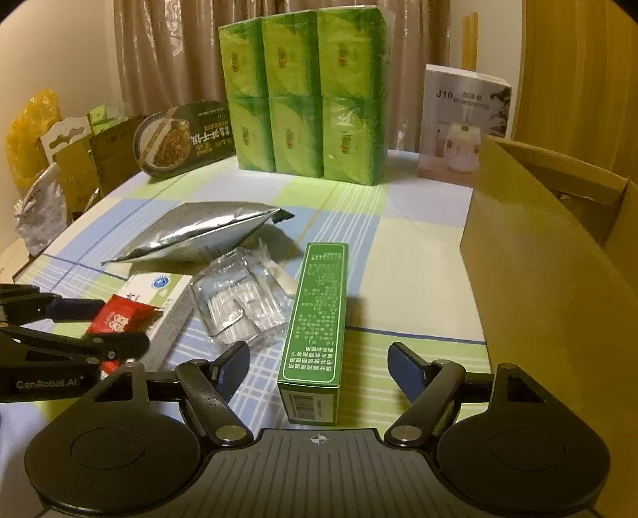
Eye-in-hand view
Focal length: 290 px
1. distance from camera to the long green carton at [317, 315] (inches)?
6.4
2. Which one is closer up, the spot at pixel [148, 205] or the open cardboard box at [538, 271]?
open cardboard box at [538, 271]
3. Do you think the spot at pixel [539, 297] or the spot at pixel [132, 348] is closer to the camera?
spot at pixel [539, 297]
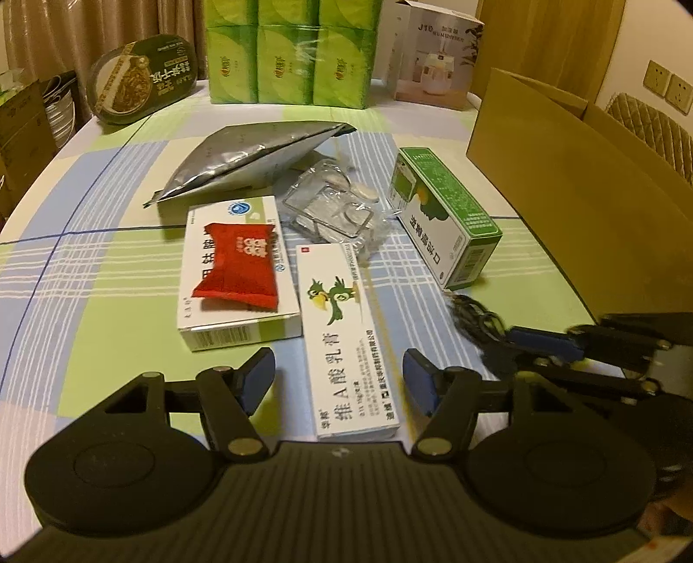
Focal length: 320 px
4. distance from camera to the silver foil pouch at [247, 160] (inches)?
9.4
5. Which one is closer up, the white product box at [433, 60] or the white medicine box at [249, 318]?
white medicine box
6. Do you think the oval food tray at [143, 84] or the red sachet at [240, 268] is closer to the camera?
red sachet
